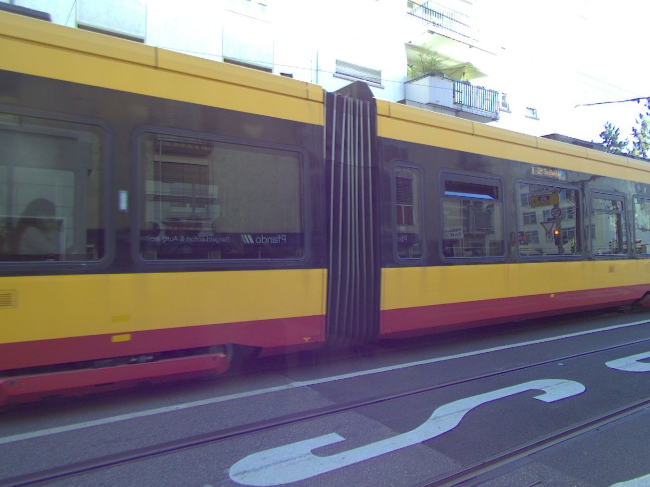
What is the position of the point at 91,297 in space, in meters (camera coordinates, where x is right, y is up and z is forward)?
(-2.00, -0.45, 4.01)

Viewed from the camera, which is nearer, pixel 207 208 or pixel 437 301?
pixel 207 208

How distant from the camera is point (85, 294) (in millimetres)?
3989

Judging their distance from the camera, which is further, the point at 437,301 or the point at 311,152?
the point at 437,301

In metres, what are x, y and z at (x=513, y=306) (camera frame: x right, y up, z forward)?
(3.03, -0.98, 7.42)

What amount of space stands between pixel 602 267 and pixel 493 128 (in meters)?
3.98

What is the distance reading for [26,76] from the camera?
12.4 ft

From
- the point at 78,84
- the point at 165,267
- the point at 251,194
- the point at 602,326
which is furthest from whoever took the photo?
the point at 602,326

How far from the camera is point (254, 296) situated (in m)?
4.85

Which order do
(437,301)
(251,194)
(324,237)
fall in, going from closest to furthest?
(324,237)
(437,301)
(251,194)

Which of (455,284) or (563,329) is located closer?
(455,284)

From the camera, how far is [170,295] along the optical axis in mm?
4394

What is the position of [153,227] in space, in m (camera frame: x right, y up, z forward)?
(-1.57, 0.15, 4.25)

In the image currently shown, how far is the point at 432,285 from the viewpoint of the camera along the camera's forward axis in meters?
6.35

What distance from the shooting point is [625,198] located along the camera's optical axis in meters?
9.65

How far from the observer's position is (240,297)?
4742 millimetres

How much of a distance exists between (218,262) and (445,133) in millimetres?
3790

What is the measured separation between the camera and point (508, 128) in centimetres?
744

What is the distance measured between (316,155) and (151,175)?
6.18 ft

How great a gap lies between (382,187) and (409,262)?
1.02 metres

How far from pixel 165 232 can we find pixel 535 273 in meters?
6.08

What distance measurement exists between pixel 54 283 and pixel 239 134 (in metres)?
2.12

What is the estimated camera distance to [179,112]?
14.6ft
